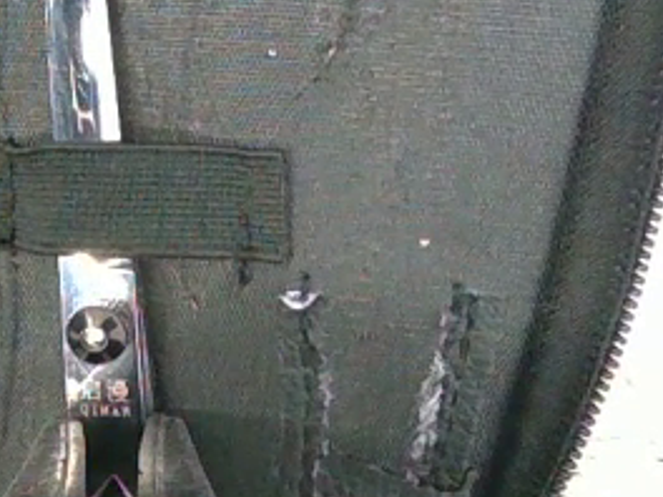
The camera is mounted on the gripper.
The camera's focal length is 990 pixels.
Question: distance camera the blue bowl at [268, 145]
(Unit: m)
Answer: Blue bowl not visible.

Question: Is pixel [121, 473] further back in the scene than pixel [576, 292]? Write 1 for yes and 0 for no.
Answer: 0

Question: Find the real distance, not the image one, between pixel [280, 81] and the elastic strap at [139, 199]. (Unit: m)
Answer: 0.025

